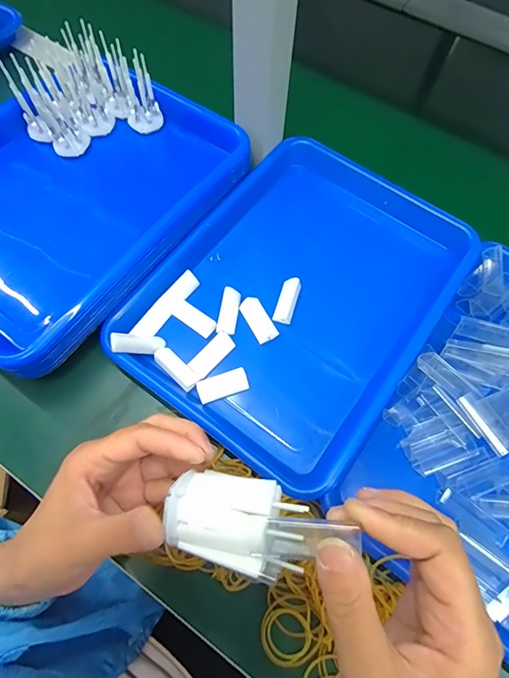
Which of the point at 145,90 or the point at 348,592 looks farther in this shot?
the point at 145,90

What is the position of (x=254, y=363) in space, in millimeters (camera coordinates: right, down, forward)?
(0, 23, 376)

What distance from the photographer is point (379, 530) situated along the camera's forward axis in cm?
17.5

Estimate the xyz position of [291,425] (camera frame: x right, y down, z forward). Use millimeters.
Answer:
(33, 78, 356)

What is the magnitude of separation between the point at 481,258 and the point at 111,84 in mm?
449

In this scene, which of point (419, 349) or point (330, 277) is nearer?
point (419, 349)

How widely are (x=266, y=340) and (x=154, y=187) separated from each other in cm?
31.9

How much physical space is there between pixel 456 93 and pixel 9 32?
2.129 meters

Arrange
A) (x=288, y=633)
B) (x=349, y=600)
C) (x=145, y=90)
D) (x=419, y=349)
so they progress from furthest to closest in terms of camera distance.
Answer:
(x=145, y=90) > (x=419, y=349) > (x=288, y=633) > (x=349, y=600)

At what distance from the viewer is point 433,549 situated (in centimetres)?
16.7

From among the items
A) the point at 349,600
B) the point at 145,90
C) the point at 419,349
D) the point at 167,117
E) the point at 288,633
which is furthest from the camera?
the point at 167,117

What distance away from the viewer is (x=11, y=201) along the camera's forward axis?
0.471 meters

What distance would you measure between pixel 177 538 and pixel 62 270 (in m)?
0.477

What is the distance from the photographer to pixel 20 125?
432 millimetres

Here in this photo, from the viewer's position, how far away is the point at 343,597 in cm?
16.6

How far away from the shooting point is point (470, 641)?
0.156 meters

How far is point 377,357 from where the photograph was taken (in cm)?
38.5

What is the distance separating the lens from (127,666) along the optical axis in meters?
0.349

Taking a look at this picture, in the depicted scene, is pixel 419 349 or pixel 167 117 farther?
pixel 167 117

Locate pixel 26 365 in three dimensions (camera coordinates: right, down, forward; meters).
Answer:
(-0.186, 0.022, 0.324)

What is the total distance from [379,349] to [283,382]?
101mm

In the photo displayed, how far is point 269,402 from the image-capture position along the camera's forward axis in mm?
364

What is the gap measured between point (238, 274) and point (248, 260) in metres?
0.020
